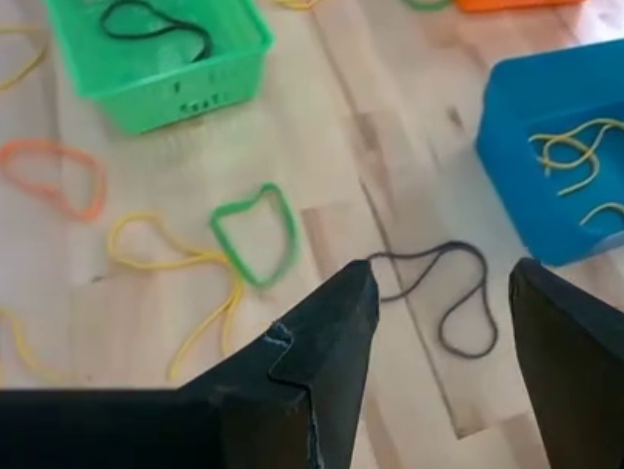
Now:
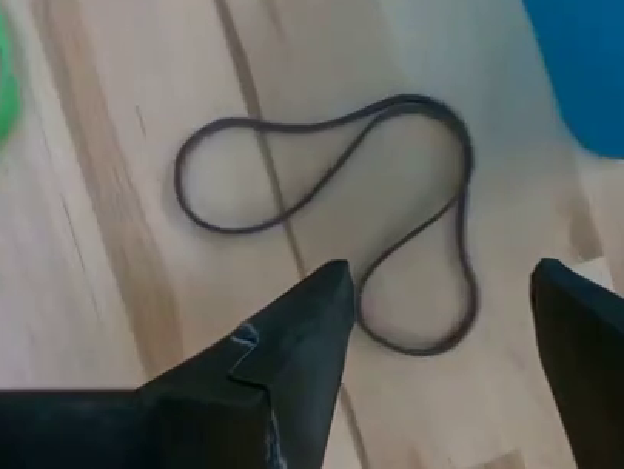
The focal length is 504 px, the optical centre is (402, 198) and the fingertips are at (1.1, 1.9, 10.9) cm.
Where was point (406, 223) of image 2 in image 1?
[459, 295]
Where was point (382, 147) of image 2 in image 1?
[446, 263]
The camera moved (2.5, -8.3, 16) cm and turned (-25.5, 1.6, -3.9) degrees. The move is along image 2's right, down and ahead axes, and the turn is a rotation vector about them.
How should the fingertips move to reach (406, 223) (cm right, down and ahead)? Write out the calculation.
In image 1: (459, 295)
Lens distortion: small
Without the rotation = (459, 295) rotated by (25.5, -1.6, 3.9) degrees = (446, 70)
Parallax in y = 70 - 223 = -153 px
Pixels from centre = 70 - 198 = -128 px
Depth = (focal length * move down - pixels from centre * move ahead) / parallax = (504 * (-8.3) - (-128) * 16) / (-153) = (-4183.2 - (-2048)) / (-153) = -2135.2 / (-153) = 14.0 cm
Right of the camera = (x - centre x) * depth / focal length = (406 - 402) * 14.0 / 504 = 0.1 cm
Down from the camera = (y - centre y) * depth / focal length = (223 - 198) * 14.0 / 504 = 0.7 cm
Offset = (right, down, depth) - fingertips = (0.1, 0.7, 14.0) - (1.1, 1.9, 10.9) = (-1.0, -1.2, 3.1) cm
Between the fingers? no
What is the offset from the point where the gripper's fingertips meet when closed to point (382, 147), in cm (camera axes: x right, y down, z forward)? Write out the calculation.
In image 1: (446, 263)
Lens distortion: small
Without the rotation = (446, 263) rotated by (25.5, -1.6, 3.9) degrees = (436, 36)
Parallax in y = 36 - 147 = -111 px
Pixels from centre = 36 - 198 = -162 px
Depth = (focal length * move down - pixels from centre * move ahead) / parallax = (504 * (-8.3) - (-162) * 16) / (-111) = (-4183.2 - (-2592)) / (-111) = -1591.2 / (-111) = 14.3 cm
Right of the camera = (x - centre x) * depth / focal length = (382 - 402) * 14.3 / 504 = -0.6 cm
Down from the camera = (y - centre y) * depth / focal length = (147 - 198) * 14.3 / 504 = -1.4 cm
Offset = (right, down, depth) - fingertips = (-0.6, -1.4, 14.3) - (1.1, 1.9, 10.9) = (-1.7, -3.3, 3.4) cm
Between the fingers? no
